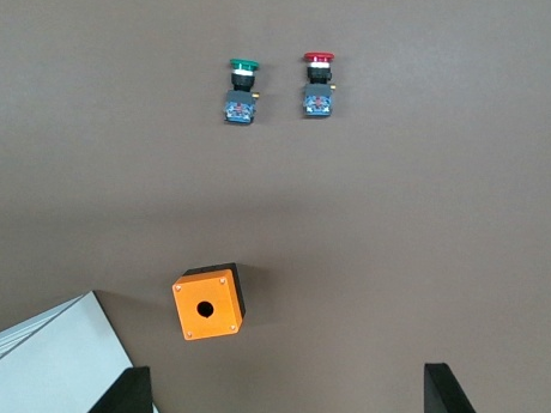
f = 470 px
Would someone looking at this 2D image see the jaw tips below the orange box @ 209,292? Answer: Yes.
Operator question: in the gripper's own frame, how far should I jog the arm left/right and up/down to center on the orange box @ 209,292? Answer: Left: 12.5 centimeters, down: 10.2 centimeters.
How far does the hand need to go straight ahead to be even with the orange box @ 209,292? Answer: ~41.9 centimeters.
